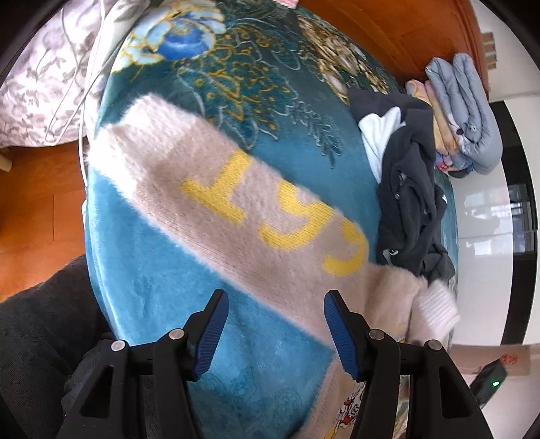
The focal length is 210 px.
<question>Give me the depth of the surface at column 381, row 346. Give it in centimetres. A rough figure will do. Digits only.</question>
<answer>6</answer>
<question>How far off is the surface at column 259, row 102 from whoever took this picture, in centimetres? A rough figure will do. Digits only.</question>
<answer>20</answer>
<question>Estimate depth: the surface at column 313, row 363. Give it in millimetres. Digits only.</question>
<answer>188</answer>
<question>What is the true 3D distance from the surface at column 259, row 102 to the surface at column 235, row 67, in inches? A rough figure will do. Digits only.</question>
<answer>2</answer>
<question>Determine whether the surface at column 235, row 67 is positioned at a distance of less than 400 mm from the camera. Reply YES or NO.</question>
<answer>YES.</answer>
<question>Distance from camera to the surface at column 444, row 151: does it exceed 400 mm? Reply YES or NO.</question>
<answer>YES.</answer>
